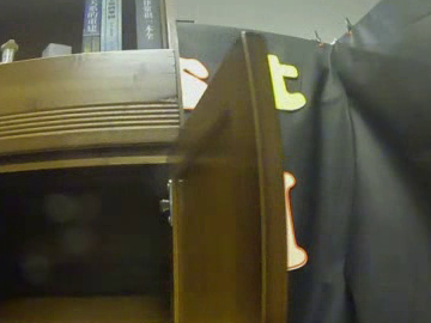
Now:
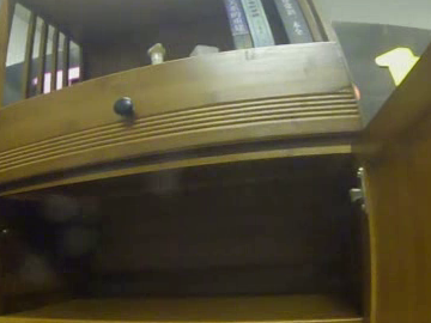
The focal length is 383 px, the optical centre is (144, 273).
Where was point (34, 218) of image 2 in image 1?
out of view
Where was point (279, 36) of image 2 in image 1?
[128, 40]
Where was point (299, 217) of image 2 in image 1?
[128, 218]
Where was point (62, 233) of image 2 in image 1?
out of view
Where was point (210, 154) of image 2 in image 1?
[24, 161]
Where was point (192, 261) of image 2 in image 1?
[20, 261]
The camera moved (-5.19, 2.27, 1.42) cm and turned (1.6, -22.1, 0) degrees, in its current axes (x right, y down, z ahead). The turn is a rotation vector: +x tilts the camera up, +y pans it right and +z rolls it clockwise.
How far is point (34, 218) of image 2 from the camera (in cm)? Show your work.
Same point in image 1: out of view, so can't triangulate
Depth by eye ≈ 69.2 cm
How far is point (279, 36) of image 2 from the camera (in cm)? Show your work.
Same point in image 1: (128, 40)
Lens distortion: too large to triangulate
Depth by eye ≈ 51.6 cm
